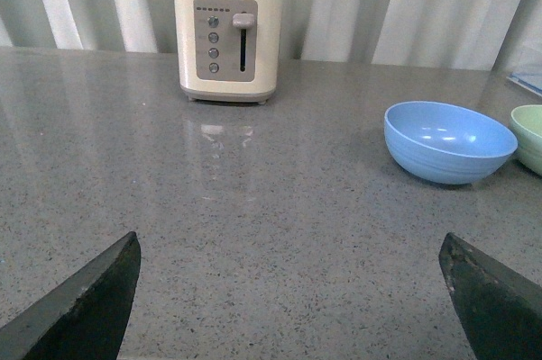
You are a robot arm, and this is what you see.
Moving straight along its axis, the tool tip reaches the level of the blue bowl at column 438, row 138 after 322 mm.
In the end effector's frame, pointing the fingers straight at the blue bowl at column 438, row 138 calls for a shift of 220 mm right and 116 mm down.
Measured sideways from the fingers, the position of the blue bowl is 220 mm right.
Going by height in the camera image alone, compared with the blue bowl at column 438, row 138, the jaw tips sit lower.
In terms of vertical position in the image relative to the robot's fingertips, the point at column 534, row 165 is further up.
